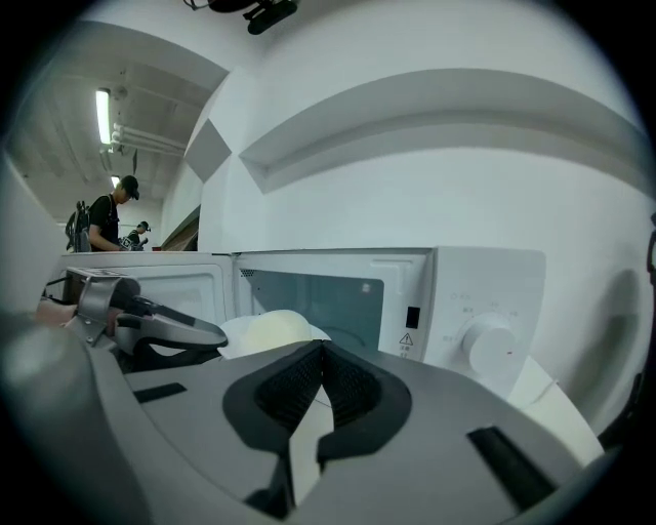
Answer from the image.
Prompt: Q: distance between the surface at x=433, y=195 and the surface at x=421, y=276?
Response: Roughly 340 mm.

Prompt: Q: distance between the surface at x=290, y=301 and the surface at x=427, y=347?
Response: Roughly 393 mm.

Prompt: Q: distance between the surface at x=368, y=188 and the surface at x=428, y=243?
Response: Roughly 234 mm.

